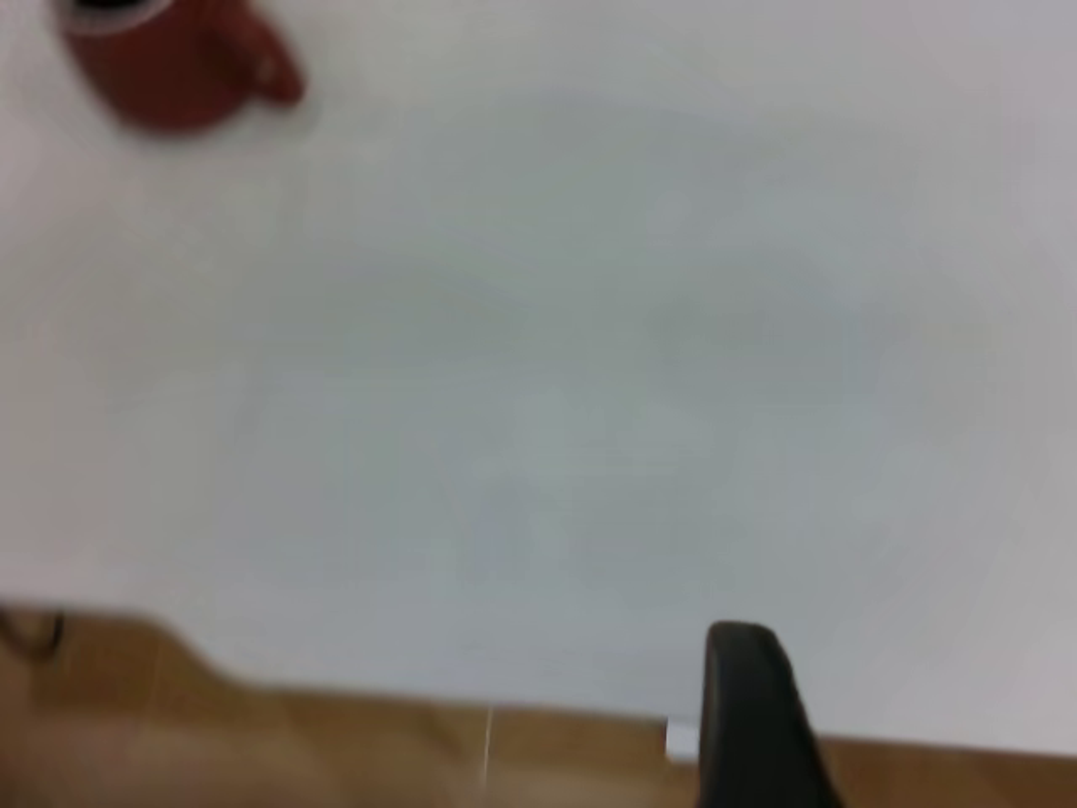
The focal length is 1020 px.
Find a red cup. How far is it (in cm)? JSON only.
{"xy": [177, 76], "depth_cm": 48.8}
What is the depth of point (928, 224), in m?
0.521
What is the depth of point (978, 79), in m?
0.545
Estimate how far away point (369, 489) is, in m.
0.482
